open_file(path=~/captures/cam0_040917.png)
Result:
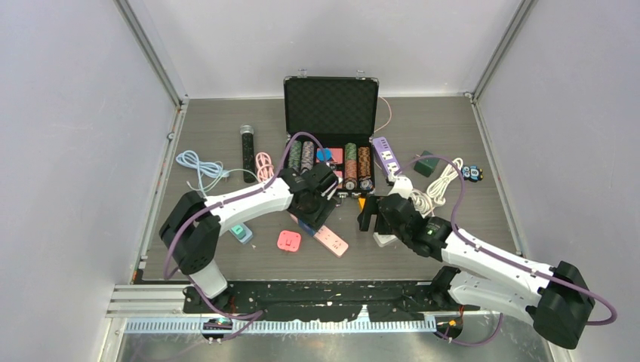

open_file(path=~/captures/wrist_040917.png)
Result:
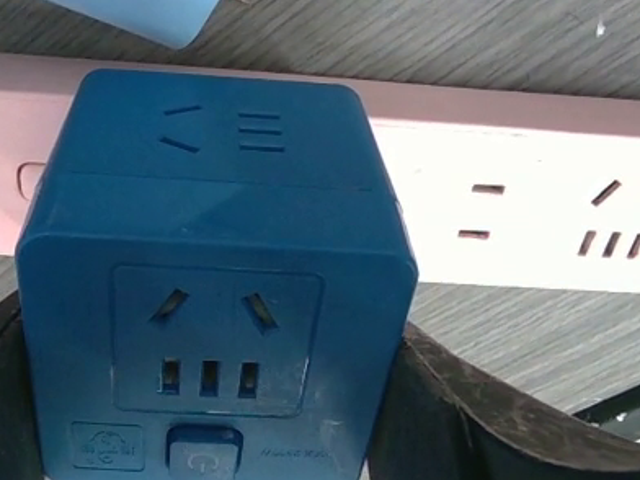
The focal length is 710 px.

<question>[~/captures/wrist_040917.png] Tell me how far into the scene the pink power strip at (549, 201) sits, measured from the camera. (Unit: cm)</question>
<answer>17.3 centimeters</answer>
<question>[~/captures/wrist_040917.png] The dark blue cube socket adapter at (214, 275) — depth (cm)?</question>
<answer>10.1 centimeters</answer>
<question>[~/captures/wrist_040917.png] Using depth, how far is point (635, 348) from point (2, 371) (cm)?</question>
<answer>21.0 centimeters</answer>
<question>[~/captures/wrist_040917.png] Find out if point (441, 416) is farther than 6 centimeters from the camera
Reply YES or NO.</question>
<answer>YES</answer>
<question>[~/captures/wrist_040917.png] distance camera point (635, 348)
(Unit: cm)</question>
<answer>24.6 centimeters</answer>
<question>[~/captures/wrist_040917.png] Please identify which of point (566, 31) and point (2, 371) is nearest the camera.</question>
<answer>point (2, 371)</answer>
